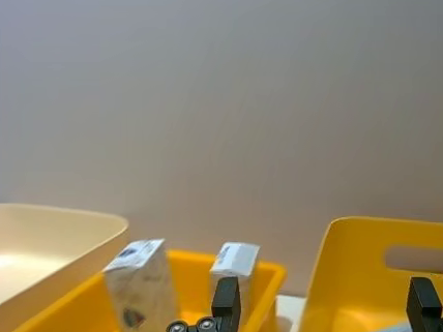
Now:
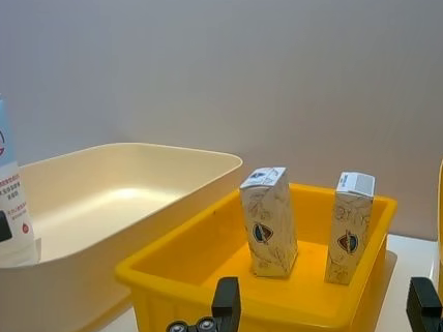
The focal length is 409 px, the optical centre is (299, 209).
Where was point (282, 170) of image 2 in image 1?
[157, 243]
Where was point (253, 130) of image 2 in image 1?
[139, 191]
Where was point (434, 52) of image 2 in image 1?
[318, 115]
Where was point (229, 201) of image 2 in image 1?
[100, 279]
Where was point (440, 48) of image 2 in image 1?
[323, 111]
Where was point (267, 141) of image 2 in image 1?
[155, 202]
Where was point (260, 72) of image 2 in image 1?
[143, 131]
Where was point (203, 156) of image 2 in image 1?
[85, 218]
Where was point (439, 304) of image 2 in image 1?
on the gripper
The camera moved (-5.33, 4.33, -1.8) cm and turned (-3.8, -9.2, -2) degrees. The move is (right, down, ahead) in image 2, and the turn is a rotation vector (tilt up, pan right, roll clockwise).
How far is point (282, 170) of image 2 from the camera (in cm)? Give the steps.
Match in image 1: (157, 243)
Lens distortion: small
Without the rotation = (157, 243) rotated by (3.8, 9.2, 2) degrees = (227, 211)
Parallax in x = 227 - 282 = -55 px
Pixels from centre = 227 - 299 = -72 px
Depth = (focal length * move right - pixels from centre * move ahead) / parallax = (409 * (-5.33) - (-72) * (-1.8)) / (-55) = (-2179.97 - 129.6) / (-55) = -2309.57 / (-55) = 42.0 cm
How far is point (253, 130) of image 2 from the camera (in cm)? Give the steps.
Match in image 1: (139, 191)
Lens distortion: small
Without the rotation = (139, 191) rotated by (3.8, 9.2, 2) degrees = (211, 161)
Parallax in x = 211 - 253 = -42 px
Pixels from centre = 211 - 299 = -88 px
Depth = (focal length * move right - pixels from centre * move ahead) / parallax = (409 * (-5.33) - (-88) * (-1.8)) / (-42) = (-2179.97 - 158.4) / (-42) = -2338.37 / (-42) = 55.7 cm
